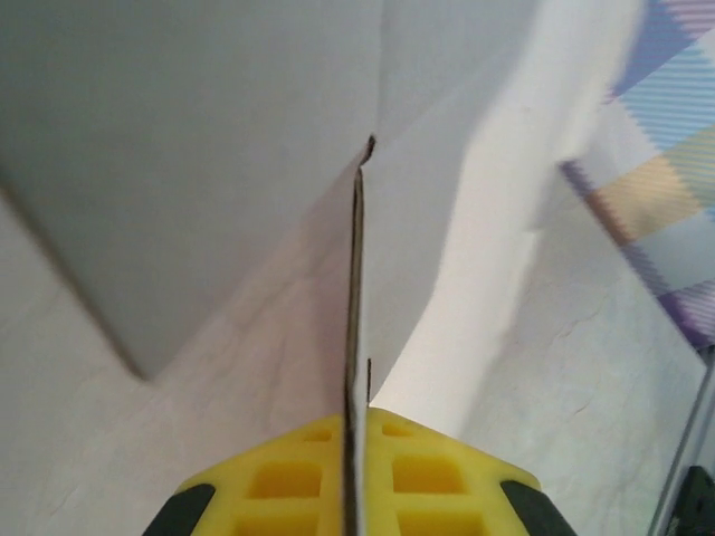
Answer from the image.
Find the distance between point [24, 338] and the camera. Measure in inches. 9.4 inches
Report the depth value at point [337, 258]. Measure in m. 0.354 metres
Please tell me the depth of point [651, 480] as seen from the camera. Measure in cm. 42.5 centimetres
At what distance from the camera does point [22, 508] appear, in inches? 8.4 inches
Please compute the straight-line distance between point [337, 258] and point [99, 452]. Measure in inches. 8.0 inches
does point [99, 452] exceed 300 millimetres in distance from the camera nope
